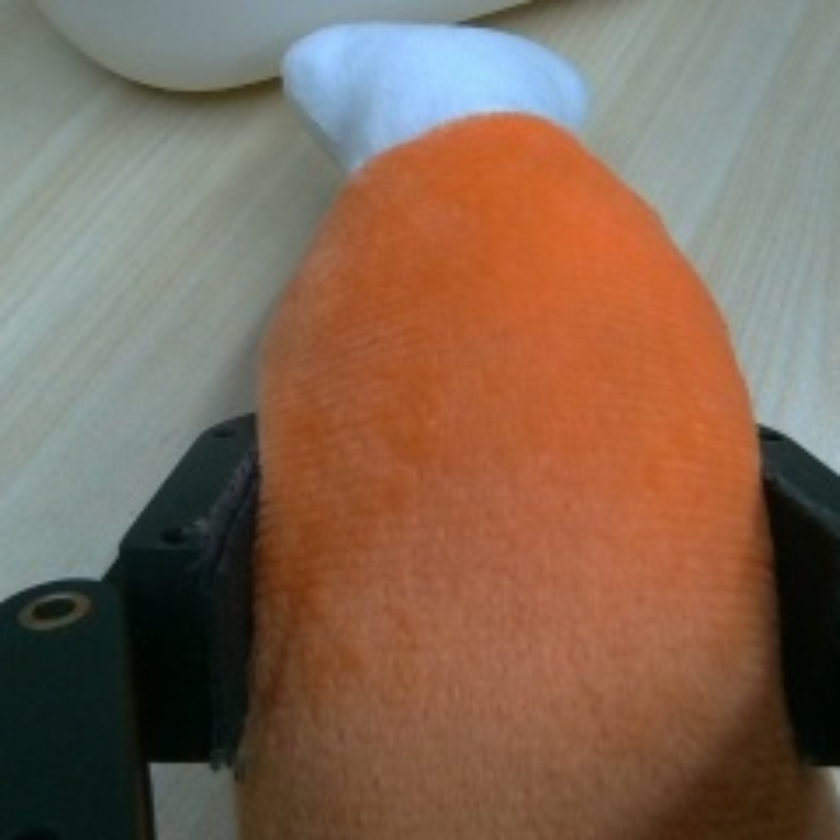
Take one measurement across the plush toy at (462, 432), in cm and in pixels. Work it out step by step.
Physical size: about 5.2 cm
Opposite edges: (260, 432), (754, 432)
Size in the image = 754 - 260 = 494 px
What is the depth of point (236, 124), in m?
0.16
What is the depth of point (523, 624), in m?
0.06
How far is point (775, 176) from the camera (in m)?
0.16
